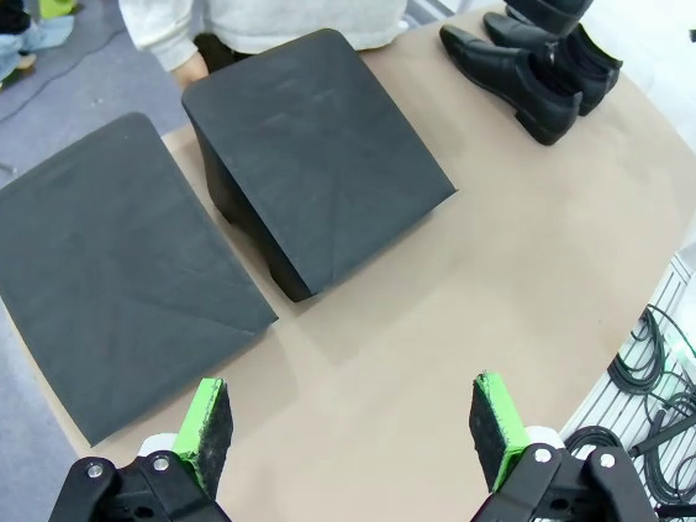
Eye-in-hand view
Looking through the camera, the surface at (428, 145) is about 60 centimetres away.
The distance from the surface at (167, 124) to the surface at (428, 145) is 134 centimetres.
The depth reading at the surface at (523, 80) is 59 centimetres.
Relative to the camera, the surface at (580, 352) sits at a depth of 52 centimetres.
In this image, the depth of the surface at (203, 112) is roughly 41 centimetres.
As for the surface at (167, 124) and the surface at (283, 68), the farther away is the surface at (167, 124).
